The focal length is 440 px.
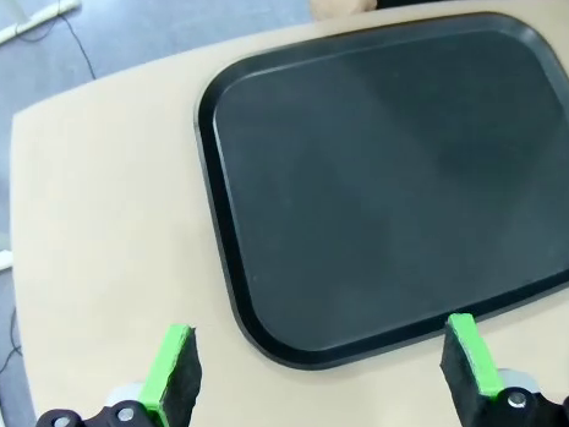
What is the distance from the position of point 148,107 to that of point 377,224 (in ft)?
0.74

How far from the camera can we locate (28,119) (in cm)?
38.9

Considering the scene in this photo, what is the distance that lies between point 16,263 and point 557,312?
1.527ft

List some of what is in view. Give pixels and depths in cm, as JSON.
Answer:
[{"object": "tabletop", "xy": [91, 239], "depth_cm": 34.8}]

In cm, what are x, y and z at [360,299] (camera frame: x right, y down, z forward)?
(5.5, 6.3, 31.9)

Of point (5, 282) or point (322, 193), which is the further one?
point (5, 282)

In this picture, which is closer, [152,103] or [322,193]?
[322,193]

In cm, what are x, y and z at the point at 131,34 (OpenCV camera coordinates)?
(-56.9, -64.7, 147.0)

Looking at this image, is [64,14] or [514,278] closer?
[514,278]

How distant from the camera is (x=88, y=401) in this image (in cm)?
31.2

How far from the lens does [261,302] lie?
323mm

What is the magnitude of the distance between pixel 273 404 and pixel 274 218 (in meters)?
0.14

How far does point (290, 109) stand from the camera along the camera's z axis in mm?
365

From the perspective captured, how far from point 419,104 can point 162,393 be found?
0.33 meters

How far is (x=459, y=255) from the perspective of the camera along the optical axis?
32.2 centimetres

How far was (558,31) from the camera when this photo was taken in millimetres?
379

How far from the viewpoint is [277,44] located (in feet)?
1.24

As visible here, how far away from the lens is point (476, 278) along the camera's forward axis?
0.32 meters
